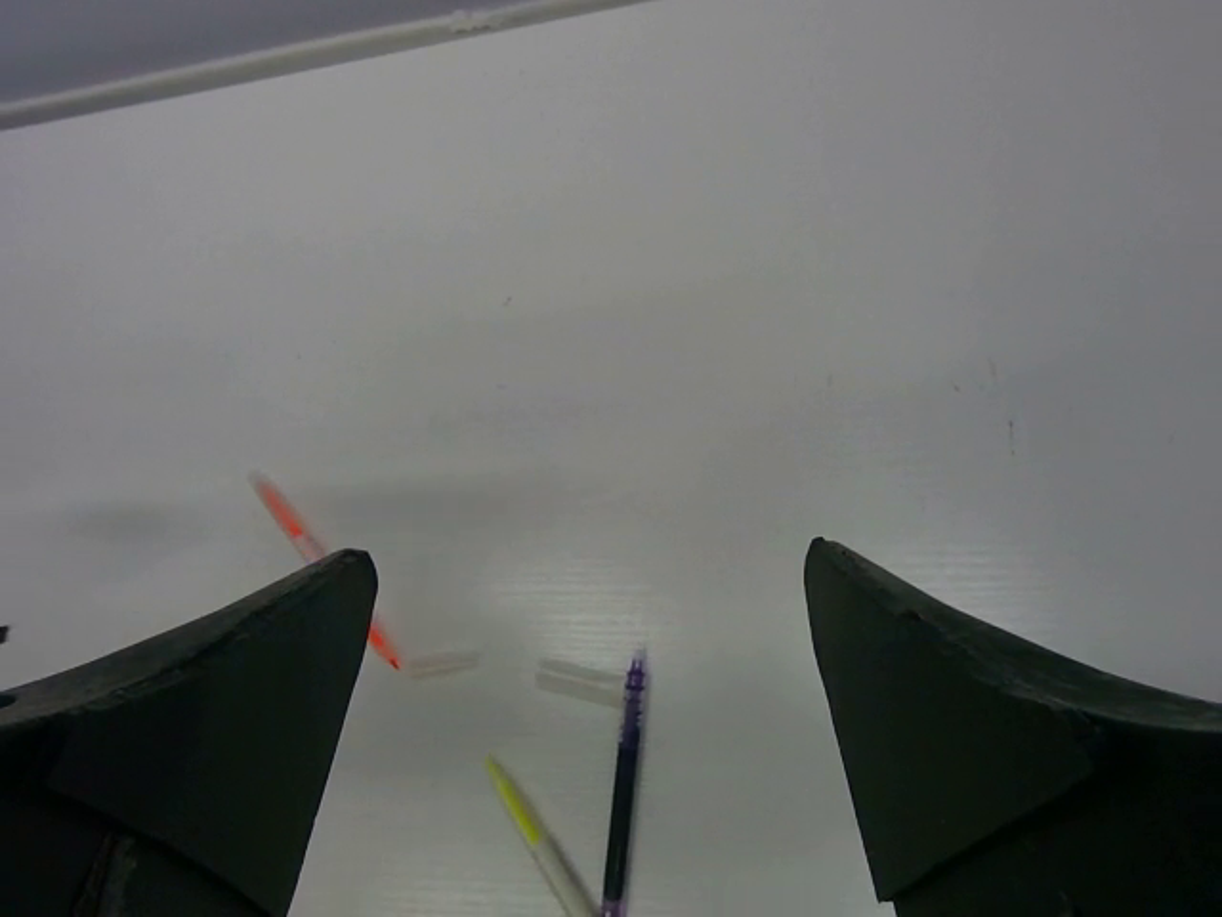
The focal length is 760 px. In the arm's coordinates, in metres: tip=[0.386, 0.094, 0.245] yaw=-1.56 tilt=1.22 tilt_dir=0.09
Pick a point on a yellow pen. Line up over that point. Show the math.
Yellow pen: pixel (566, 879)
Going straight down, the gripper lands at: (715, 655)
Error right in the image ~ -0.073 m
Error up in the image ~ -0.095 m
Image right, in the arm's axes = (cos(yaw), sin(yaw)) = (cos(-1.56), sin(-1.56)) = (0.011, -1.000)
Image up, in the arm's axes = (-sin(yaw), cos(yaw)) = (1.000, 0.011)
Move = error right * image right + error up * image up = -0.073 * (0.011, -1.000) + (-0.095) * (1.000, 0.011) = (-0.096, 0.072) m
Goal = tip + move = (0.386, 0.094) + (-0.096, 0.072) = (0.290, 0.166) m
Distance to move = sqrt((-0.096)**2 + 0.072**2) = 0.120 m
Already lined up (within 0.02 m)? 0.120 >= 0.02, so no
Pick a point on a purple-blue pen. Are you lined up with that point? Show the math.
Purple-blue pen: pixel (634, 686)
Going straight down, the gripper lands at: (715, 655)
Error right in the image ~ -0.038 m
Error up in the image ~ -0.013 m
Image right, in the arm's axes = (cos(yaw), sin(yaw)) = (cos(-1.56), sin(-1.56)) = (0.011, -1.000)
Image up, in the arm's axes = (-sin(yaw), cos(yaw)) = (1.000, 0.011)
Move = error right * image right + error up * image up = -0.038 * (0.011, -1.000) + (-0.013) * (1.000, 0.011) = (-0.013, 0.038) m
Goal = tip + move = (0.386, 0.094) + (-0.013, 0.038) = (0.373, 0.132) m
Distance to move = sqrt((-0.013)**2 + 0.038**2) = 0.040 m
Lined up (within 0.02 m)? 0.040 >= 0.02, so no
